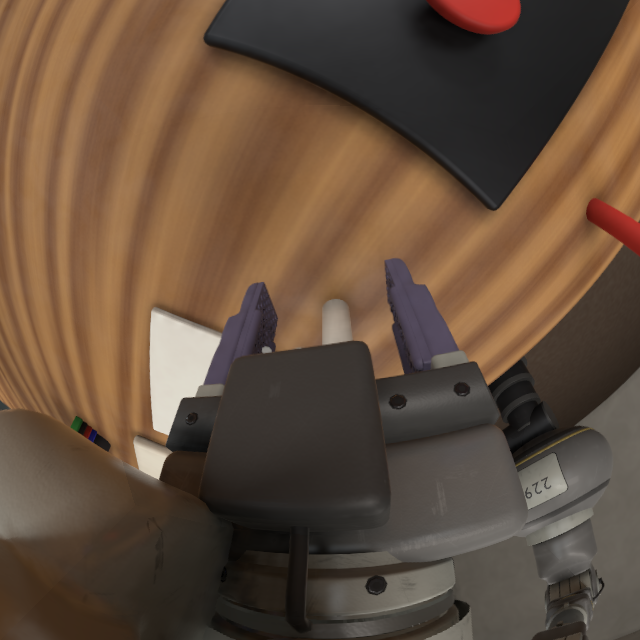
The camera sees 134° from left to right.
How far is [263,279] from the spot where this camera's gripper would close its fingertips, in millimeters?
53

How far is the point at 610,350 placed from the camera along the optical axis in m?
1.42

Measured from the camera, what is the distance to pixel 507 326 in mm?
213

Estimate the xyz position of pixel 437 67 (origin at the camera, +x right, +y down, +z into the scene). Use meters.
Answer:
(0.059, -0.127, 0.087)

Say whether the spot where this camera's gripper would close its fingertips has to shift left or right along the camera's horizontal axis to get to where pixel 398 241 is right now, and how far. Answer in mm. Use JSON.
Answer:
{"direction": "right", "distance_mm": 46}

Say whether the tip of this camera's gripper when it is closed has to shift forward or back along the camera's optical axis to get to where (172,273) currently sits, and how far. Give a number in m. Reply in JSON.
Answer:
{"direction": "forward", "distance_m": 0.024}

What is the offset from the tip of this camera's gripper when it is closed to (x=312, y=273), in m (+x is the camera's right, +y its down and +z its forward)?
(-0.010, -0.014, 0.026)

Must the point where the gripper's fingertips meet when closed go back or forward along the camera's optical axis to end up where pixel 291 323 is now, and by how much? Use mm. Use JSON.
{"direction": "forward", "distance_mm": 54}

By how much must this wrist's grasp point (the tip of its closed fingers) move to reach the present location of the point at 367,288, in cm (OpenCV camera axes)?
(2.9, -0.5, 3.3)

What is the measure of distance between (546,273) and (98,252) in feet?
1.22

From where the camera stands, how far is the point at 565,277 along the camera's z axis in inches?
6.93

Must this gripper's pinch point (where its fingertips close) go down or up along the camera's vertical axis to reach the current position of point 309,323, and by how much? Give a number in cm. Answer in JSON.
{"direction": "down", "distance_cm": 2.0}

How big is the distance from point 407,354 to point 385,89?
5.08 inches

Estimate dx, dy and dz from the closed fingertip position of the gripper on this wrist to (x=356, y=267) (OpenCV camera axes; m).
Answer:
(0.020, -0.018, 0.023)

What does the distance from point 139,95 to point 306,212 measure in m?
0.14

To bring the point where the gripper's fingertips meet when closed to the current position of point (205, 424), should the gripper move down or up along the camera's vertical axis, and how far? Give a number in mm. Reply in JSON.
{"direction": "down", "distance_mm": 48}

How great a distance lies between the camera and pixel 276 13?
0.07 m

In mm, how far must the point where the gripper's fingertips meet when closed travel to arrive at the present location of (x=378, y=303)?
57

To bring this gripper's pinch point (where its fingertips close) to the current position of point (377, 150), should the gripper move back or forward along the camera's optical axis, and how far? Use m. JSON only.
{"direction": "back", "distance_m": 0.026}

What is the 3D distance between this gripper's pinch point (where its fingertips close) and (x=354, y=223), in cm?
4.5
